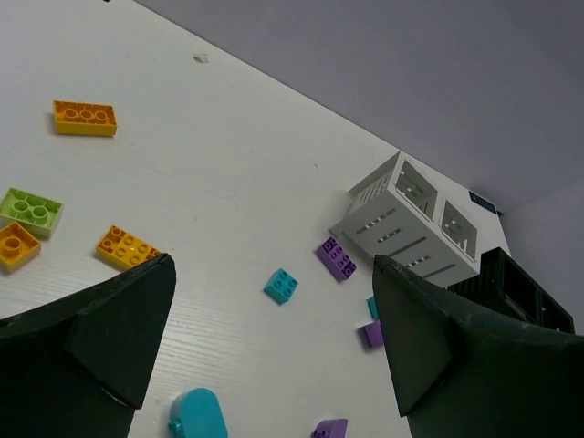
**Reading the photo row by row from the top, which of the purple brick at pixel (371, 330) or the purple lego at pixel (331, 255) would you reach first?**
The purple lego.

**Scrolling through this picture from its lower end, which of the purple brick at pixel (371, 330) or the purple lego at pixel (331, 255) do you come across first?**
The purple brick.

